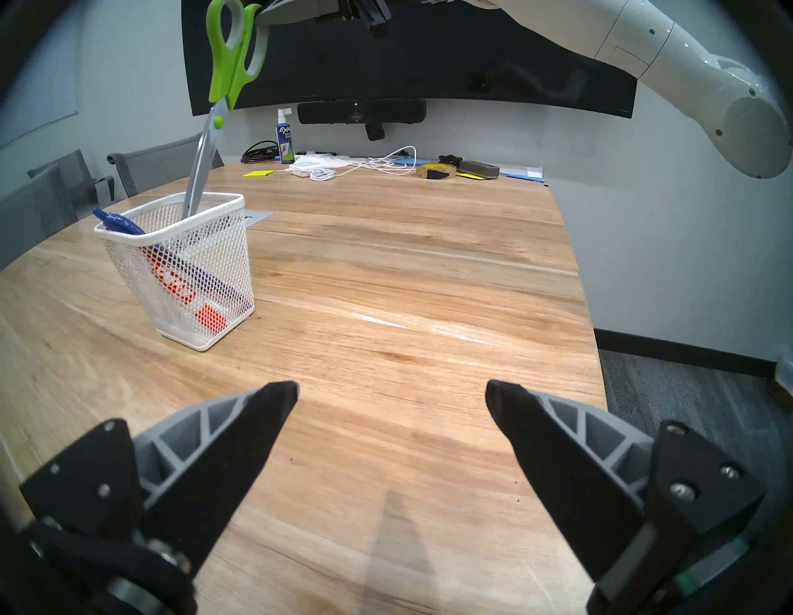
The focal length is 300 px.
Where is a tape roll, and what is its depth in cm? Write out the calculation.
Location: (428, 171)
Endpoints: (416, 171), (455, 171)
Size in the image = 455 - 416 = 39 px
Actual size: about 11.0 cm
Depth = focal length * actual size / size in the image = 300 * 11.0 / 39 = 84.6 cm
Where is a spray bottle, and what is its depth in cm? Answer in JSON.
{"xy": [282, 129], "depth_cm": 100.1}
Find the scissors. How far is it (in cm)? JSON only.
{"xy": [230, 73], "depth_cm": 20.7}
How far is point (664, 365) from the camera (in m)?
1.230
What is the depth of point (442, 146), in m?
1.073
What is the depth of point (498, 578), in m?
0.118
